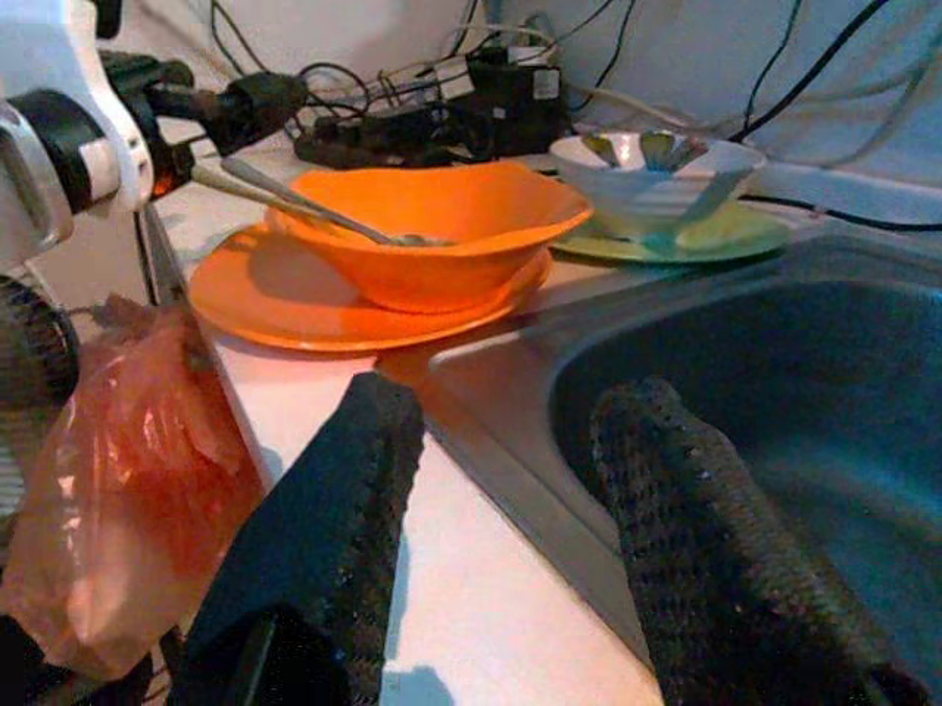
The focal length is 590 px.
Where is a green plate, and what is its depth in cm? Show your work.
Location: (738, 231)
Edge pixels: (565, 252), (785, 225)
Size in the image = √((785 - 565)² + (252 - 225)²) = 222 px
Real size ≈ 18.1 cm
Depth = focal length × real size / size in the image = 590 × 18.1 / 222 = 48.1 cm
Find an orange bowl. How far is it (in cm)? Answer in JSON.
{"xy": [502, 212], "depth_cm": 40.7}
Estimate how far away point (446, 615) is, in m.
0.176
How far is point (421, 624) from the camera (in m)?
0.173
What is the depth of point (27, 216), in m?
0.219
